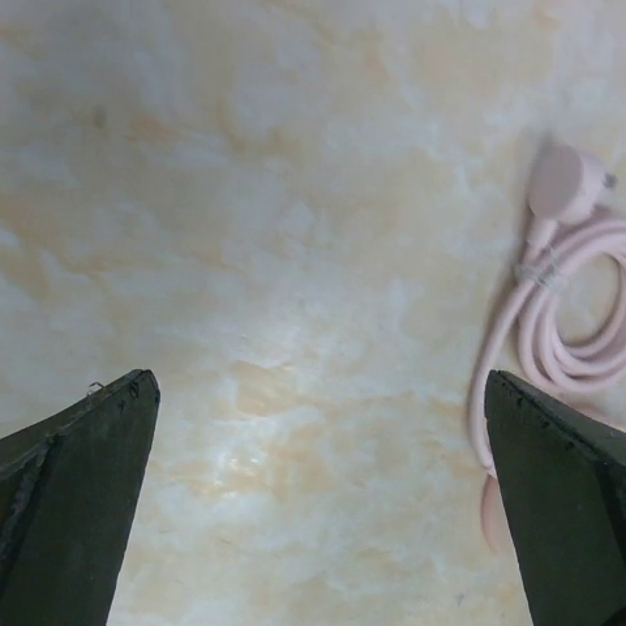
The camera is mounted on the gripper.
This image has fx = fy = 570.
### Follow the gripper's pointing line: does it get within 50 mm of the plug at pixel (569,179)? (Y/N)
N

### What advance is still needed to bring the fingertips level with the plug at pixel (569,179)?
0.14 m

